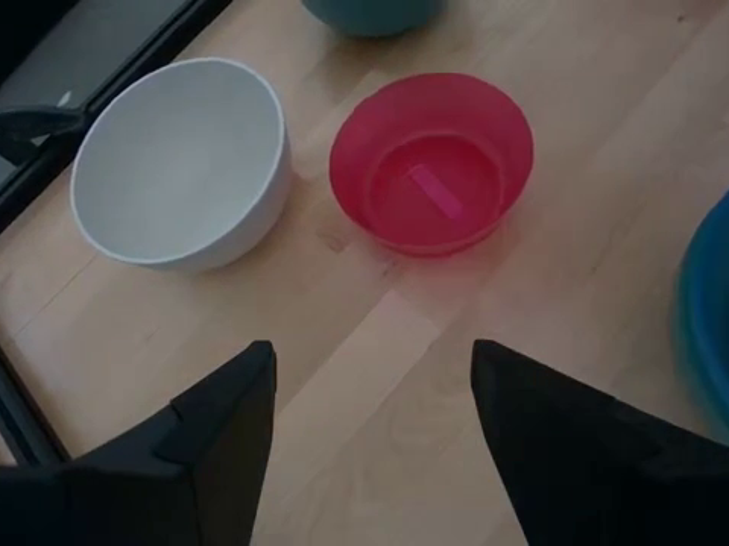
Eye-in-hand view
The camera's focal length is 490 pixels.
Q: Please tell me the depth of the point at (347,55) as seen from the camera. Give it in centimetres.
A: 39.1 centimetres.
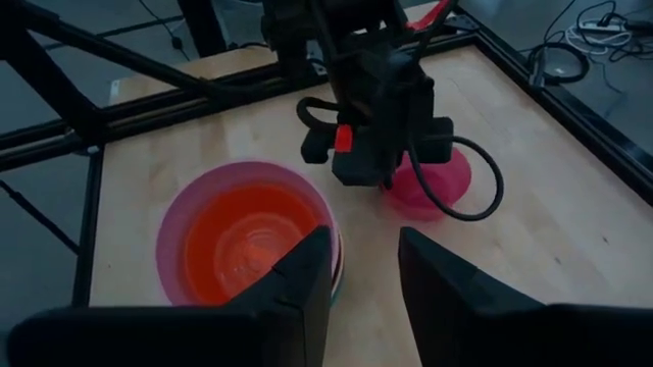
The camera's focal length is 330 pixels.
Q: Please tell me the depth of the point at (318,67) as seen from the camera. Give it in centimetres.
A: 61.7 centimetres.
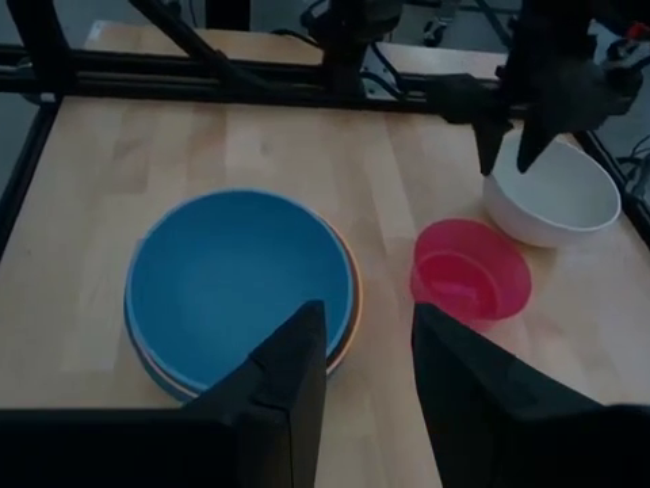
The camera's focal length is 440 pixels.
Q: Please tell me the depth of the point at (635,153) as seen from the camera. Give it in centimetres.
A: 199.9 centimetres.
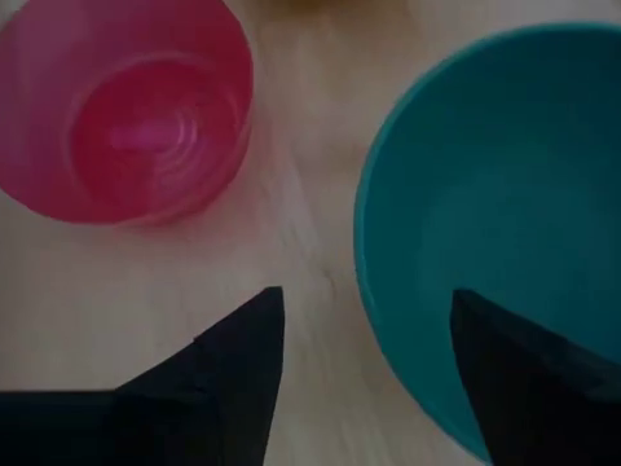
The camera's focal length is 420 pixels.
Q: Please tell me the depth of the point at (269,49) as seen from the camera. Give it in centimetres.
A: 22.7 centimetres.
